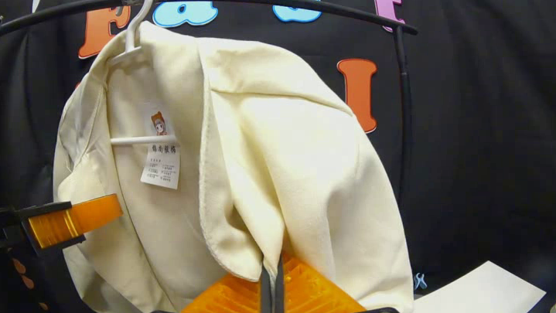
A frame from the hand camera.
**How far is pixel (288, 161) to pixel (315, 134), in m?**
It's about 0.028 metres.

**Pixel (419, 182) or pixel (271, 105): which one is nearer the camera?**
Looks like pixel (271, 105).

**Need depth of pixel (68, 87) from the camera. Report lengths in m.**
It's roughly 0.617 metres from the lens.

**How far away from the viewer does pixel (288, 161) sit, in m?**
The camera is 0.143 metres from pixel (288, 161).

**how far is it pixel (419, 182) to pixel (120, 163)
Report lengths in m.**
Straight line: 1.070 metres.

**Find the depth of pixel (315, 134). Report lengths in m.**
It's 0.154 metres away.

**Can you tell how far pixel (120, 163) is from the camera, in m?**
Roughly 0.233 metres.

